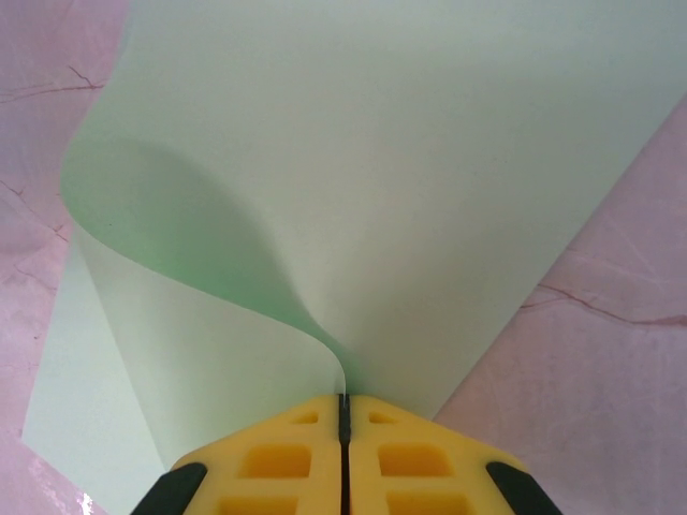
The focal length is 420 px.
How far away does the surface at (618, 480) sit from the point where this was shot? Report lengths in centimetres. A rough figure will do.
8

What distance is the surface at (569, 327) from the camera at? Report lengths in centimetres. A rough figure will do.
7

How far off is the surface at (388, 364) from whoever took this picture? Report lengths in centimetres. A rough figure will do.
9

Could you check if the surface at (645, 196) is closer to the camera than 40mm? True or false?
false

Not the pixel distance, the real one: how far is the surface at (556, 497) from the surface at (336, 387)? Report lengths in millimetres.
49

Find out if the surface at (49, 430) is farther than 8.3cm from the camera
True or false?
true

